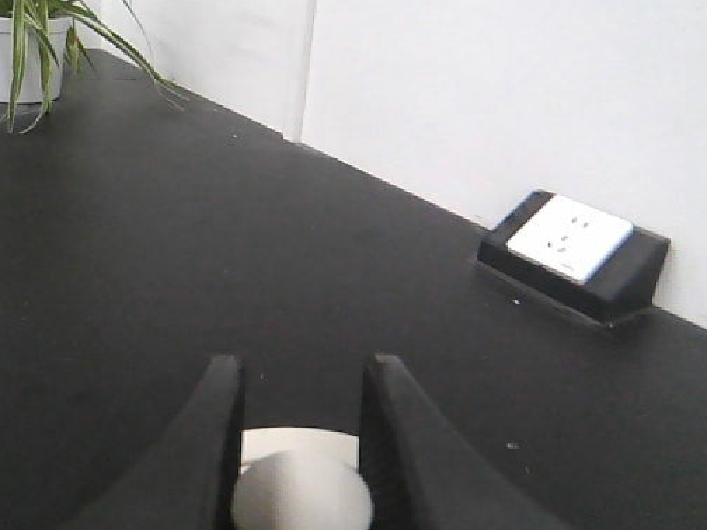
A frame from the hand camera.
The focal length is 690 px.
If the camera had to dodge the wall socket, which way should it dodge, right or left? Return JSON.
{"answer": "left"}
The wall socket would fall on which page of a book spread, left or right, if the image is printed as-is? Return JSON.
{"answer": "right"}
